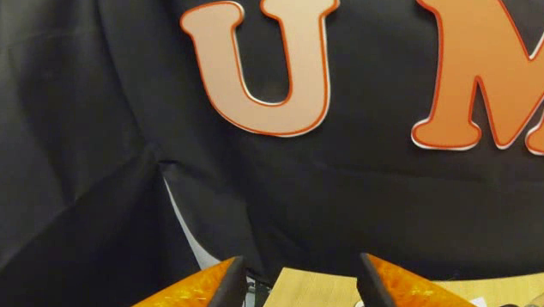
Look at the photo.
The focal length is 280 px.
Give me the depth of the surface at column 377, row 138. (in metres) Number only. Answer: 0.444
What distance separates the surface at column 237, row 46 from the camera in metres? Number only. Answer: 0.497
What's the z-distance of the surface at column 416, row 262 from the camera in metres? Number only. Answer: 0.525
